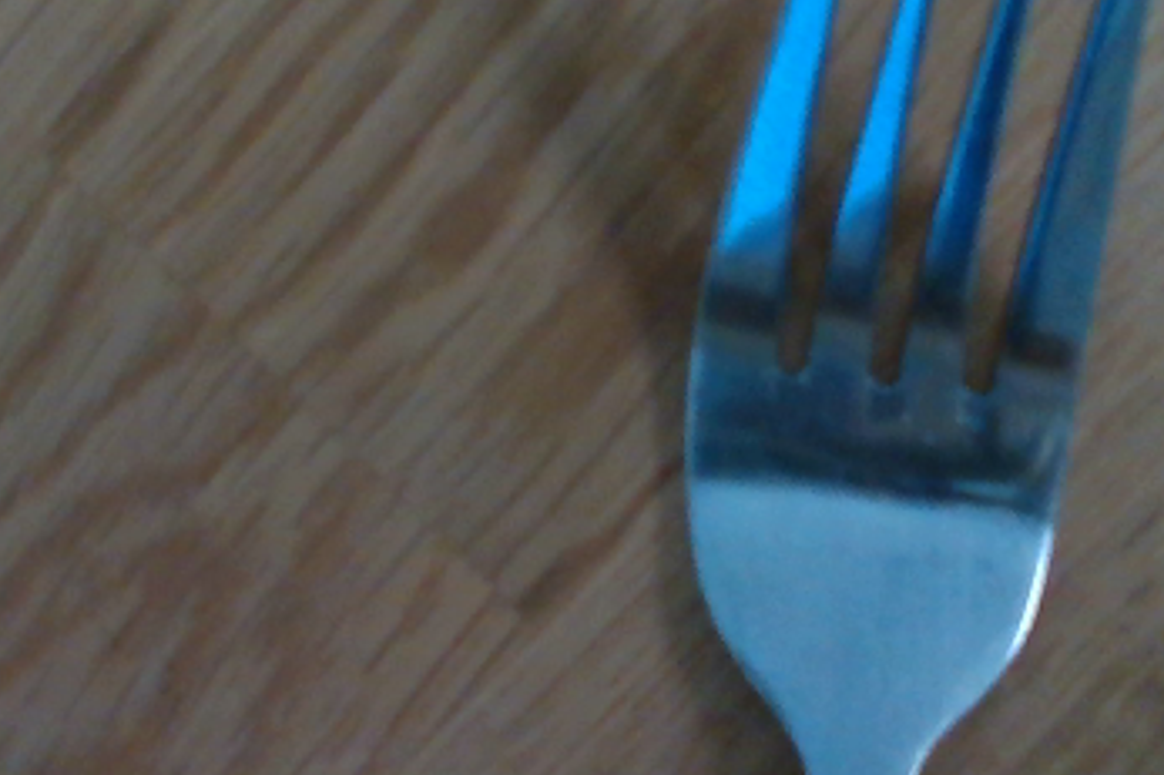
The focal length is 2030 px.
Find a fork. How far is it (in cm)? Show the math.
Location: (873, 514)
Edges: (687, 443), (1054, 510)
Apparent size = sqrt((1054 - 687)^2 + (510 - 443)^2) = 373 px
Actual size: about 2.7 cm
Distance from the camera = focal length * actual size / apparent size = 2030 * 2.7 / 373 = 14.7 cm
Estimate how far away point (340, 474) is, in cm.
14.9
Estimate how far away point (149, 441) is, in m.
0.148
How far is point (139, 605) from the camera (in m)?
0.148
